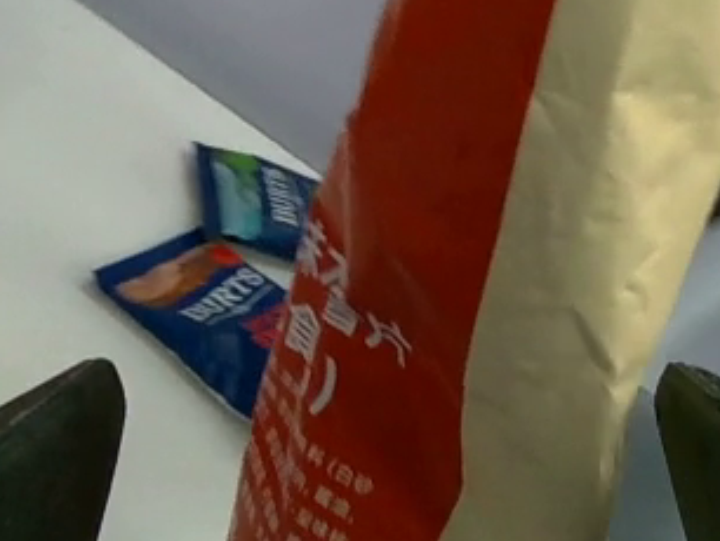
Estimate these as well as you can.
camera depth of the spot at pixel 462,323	5.1 inches
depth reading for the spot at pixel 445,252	5.1 inches
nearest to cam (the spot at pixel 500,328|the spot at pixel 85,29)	the spot at pixel 500,328
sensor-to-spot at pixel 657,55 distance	4.6 inches
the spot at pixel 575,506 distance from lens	5.0 inches
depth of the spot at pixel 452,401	5.2 inches
